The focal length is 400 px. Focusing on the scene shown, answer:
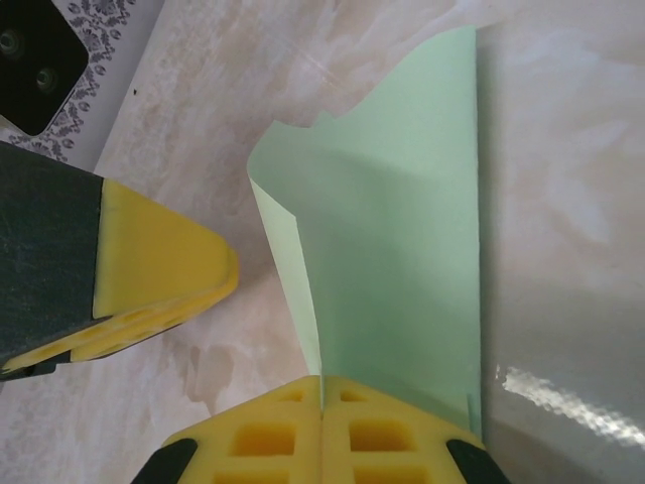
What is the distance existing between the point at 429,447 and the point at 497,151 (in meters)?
0.074

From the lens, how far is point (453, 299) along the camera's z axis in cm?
9.8

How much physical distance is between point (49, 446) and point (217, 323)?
0.708ft

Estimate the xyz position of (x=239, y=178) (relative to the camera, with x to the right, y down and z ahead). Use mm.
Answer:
(-42, -34, 200)

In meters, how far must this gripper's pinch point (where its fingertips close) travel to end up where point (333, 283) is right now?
0.041

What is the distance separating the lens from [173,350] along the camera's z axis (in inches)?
7.54

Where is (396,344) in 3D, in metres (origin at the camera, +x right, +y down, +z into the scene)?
(0.020, 0.026, 0.105)

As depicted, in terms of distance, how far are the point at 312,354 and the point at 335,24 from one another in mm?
149

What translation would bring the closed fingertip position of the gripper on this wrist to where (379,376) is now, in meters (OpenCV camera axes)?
(0.014, -0.001, 0.012)

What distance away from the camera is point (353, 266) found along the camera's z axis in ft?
0.407

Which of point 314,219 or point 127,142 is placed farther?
point 127,142

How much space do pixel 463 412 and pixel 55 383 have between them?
1.158 feet

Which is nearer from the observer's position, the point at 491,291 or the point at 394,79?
the point at 491,291

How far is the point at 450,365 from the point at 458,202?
0.041 m

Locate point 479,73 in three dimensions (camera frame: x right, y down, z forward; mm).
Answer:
(45, -50, 113)

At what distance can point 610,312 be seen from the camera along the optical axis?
7.3 centimetres

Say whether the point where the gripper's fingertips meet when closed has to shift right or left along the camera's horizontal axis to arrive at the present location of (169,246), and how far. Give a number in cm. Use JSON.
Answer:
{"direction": "left", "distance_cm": 4.3}

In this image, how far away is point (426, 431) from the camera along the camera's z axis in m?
0.065

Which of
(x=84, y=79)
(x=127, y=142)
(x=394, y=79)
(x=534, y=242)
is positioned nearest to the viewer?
(x=534, y=242)

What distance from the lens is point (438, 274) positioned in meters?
0.103

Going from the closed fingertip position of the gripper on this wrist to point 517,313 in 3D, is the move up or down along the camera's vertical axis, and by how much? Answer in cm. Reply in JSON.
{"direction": "up", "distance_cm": 2.1}

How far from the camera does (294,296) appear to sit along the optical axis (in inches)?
5.44

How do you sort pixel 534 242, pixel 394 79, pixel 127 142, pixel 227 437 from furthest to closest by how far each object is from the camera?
pixel 127 142
pixel 394 79
pixel 534 242
pixel 227 437

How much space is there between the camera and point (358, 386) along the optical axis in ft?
0.271

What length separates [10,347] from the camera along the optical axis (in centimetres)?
8.1

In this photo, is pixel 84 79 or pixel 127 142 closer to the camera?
pixel 127 142
